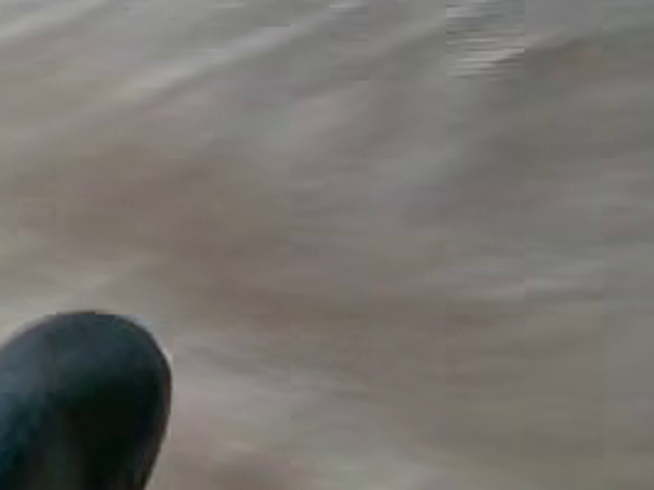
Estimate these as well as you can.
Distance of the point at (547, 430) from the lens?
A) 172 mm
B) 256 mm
B
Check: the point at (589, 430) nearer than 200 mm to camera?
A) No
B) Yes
A
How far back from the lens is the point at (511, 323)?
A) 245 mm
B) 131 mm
A
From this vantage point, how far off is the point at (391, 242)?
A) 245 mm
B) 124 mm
A
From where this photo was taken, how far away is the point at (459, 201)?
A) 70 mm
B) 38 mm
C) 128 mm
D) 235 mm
D
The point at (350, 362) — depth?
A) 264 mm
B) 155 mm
A
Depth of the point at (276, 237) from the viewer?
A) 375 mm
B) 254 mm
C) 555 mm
B
